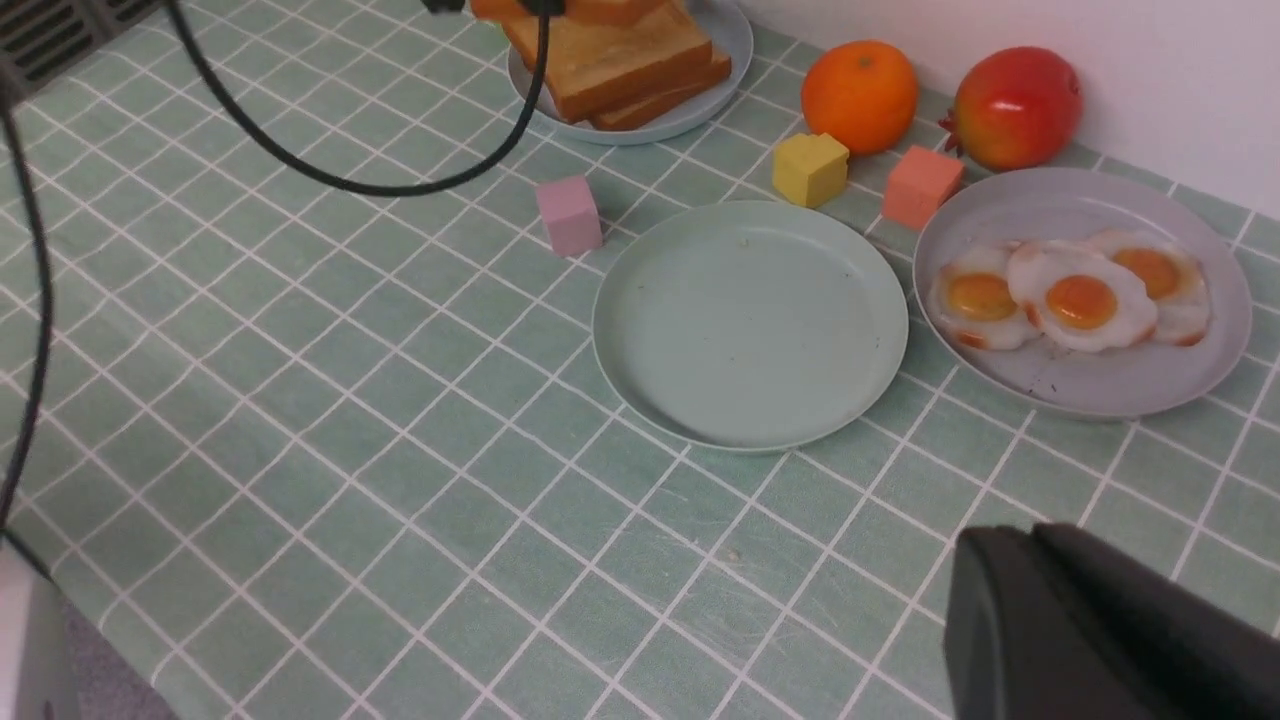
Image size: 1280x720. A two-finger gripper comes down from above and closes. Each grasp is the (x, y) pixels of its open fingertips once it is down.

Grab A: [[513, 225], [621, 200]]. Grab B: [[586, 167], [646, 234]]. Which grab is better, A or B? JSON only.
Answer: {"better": "A", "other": "misses"}

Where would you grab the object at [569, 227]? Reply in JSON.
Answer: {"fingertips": [[531, 237], [611, 215]]}

